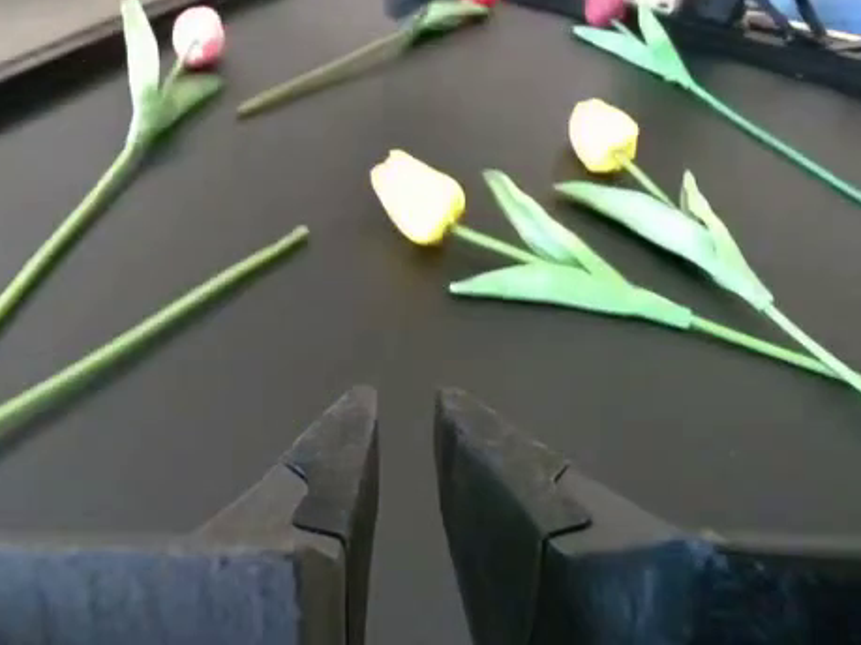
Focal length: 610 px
Seen from the camera, the yellow tulips lies at a depth of 10.7 inches.
The real-world length of the yellow tulips comes to approximately 1.8 inches.
The width of the yellow tulips is 1.2 inches.
